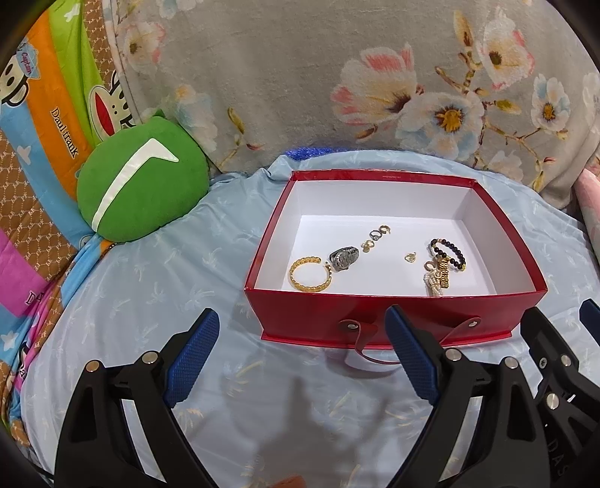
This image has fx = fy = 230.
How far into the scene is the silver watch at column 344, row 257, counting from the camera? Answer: approximately 31.2 centimetres
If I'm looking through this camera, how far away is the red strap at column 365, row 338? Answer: approximately 18.2 centimetres
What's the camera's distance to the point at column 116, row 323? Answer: approximately 26.8 centimetres
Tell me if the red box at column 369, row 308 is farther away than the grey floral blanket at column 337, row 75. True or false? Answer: false
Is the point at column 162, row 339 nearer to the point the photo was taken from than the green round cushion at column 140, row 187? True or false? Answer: true
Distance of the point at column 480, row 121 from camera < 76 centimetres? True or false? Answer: true
